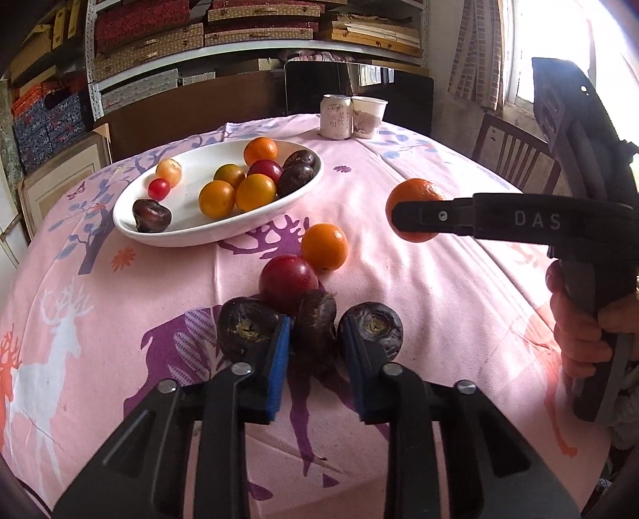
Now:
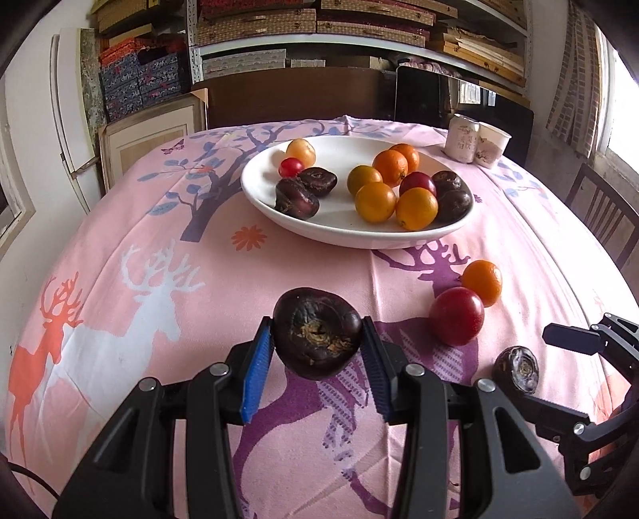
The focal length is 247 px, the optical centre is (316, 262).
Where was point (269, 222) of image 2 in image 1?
[134, 241]
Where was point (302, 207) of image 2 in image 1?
[153, 220]
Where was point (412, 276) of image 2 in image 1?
[254, 257]
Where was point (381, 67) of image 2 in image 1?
[271, 67]
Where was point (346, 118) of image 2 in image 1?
[226, 125]
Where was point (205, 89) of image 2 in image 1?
[105, 124]
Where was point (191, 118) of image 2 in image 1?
[96, 156]
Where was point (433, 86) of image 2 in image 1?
[323, 75]
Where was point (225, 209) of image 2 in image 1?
[109, 239]
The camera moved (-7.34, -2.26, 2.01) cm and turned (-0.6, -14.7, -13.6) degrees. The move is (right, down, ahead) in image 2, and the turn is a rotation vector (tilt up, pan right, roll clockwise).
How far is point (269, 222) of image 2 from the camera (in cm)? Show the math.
In image 1: (134, 241)
Lens distortion: too large to triangulate
Depth by eye ≈ 23.0 cm
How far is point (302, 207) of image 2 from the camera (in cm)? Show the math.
In image 1: (153, 220)
Lens distortion: too large to triangulate
Depth by eye ≈ 19.8 cm
